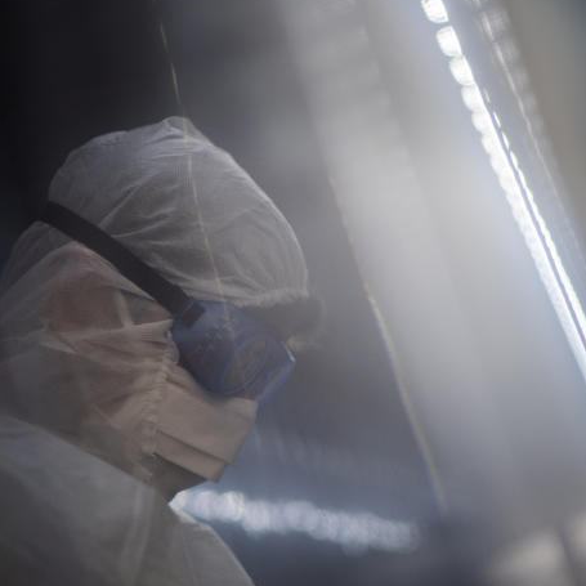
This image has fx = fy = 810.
Determine whether the black elastic head strap is narrower than 0.04m. Answer in JSON.
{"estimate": true}

Can you estimate how far the protective goggles at column 196, row 323 is from the black elastic head strap at column 124, row 262? In meters, please. Answer in JSON.
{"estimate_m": 0.082}

